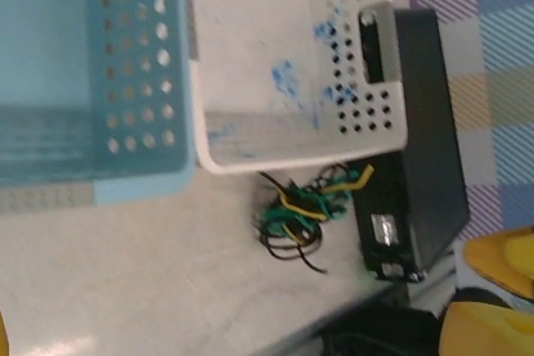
To move the blue basket at (0, 41) off the picture by the shortest route, should it be slid right or left?
Answer:
left
Sliding the blue basket at (0, 41) straight sideways out of the frame, which way is the longer trip, left or right?
Answer:
right
